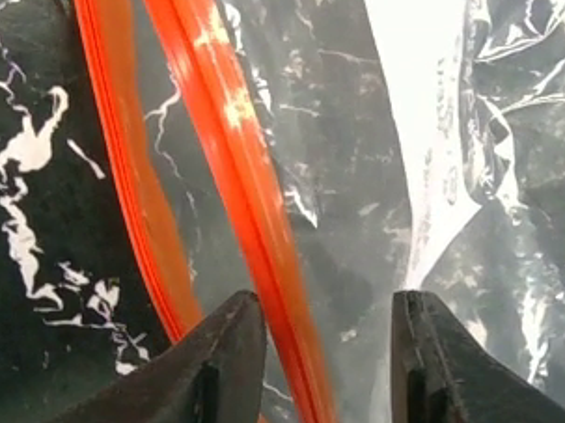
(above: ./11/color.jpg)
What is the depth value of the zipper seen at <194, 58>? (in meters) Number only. 0.139
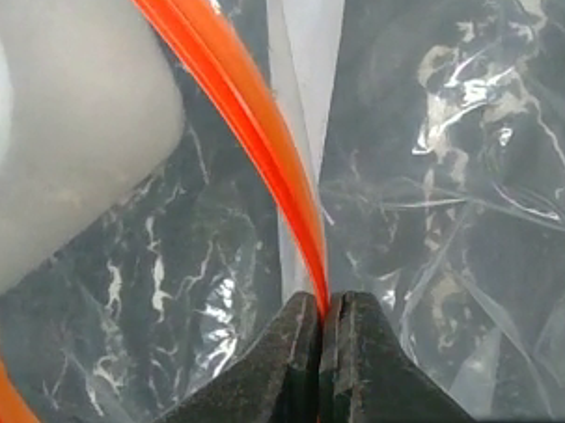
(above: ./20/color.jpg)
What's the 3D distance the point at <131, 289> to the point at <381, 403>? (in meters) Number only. 0.386
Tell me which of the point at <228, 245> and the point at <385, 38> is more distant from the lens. point at <228, 245>
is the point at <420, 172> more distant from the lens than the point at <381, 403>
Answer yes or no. Yes
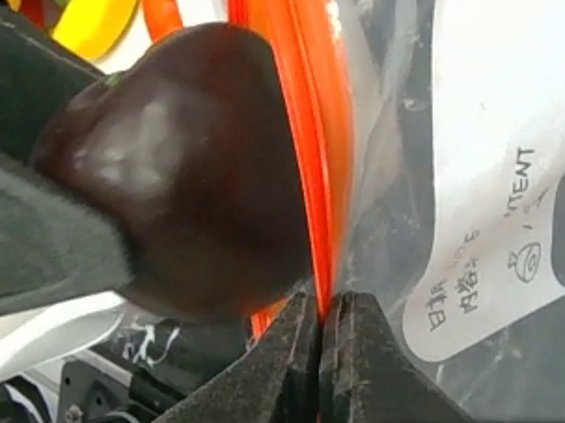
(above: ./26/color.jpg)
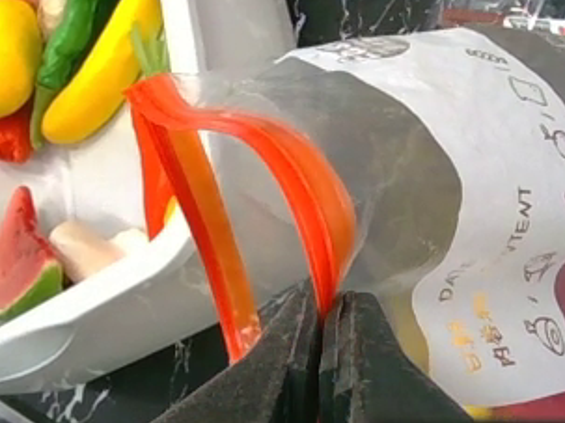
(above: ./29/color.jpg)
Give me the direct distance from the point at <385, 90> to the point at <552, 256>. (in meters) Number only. 0.059
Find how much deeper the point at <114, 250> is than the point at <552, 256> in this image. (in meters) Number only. 0.334
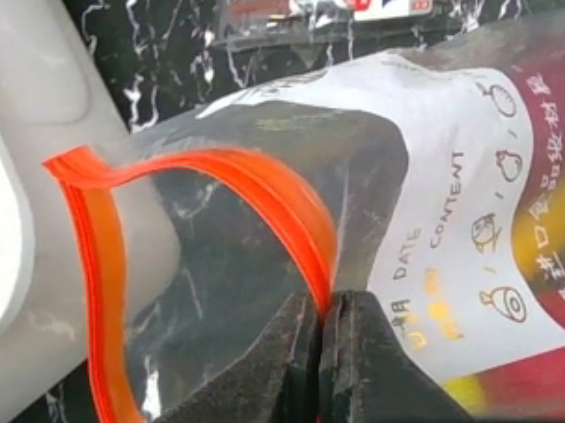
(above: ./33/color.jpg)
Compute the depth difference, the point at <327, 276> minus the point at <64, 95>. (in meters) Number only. -0.306
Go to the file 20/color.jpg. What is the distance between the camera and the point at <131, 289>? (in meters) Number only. 0.465
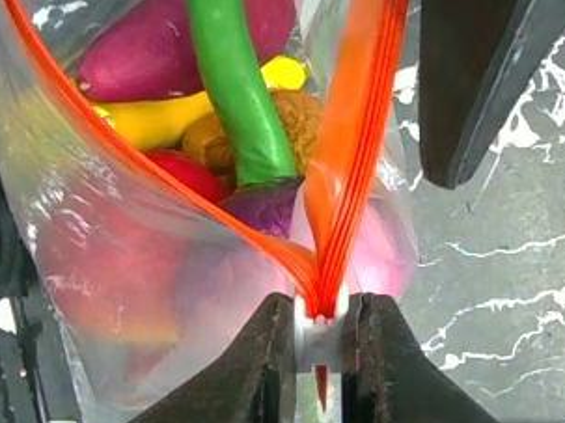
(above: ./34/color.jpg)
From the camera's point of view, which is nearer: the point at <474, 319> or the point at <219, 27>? point at <219, 27>
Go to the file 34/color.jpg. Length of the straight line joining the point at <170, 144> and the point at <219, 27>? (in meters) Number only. 0.076
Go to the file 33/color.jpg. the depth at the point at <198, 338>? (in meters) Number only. 0.443
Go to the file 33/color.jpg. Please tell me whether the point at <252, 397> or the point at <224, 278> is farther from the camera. point at <224, 278>
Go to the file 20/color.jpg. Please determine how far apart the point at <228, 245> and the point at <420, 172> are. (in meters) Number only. 0.115
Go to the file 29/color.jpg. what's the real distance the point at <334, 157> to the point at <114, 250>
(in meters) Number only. 0.388
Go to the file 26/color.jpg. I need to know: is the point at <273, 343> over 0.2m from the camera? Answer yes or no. No
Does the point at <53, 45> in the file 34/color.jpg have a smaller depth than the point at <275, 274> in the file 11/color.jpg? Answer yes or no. No
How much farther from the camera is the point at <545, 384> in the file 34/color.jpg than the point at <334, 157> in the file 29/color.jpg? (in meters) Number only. 0.247
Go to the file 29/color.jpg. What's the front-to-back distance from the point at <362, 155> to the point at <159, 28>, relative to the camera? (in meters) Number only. 0.422
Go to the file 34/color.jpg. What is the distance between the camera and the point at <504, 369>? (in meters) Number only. 0.400
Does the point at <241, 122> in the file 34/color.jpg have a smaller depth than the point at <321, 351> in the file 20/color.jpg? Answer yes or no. No
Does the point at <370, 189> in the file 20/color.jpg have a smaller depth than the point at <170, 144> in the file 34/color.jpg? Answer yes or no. No
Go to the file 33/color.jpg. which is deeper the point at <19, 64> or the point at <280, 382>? point at <19, 64>
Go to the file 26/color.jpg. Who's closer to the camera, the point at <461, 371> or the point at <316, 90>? point at <316, 90>
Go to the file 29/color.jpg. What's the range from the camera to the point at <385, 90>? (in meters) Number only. 0.175
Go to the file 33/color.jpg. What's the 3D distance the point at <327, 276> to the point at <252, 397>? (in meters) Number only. 0.043
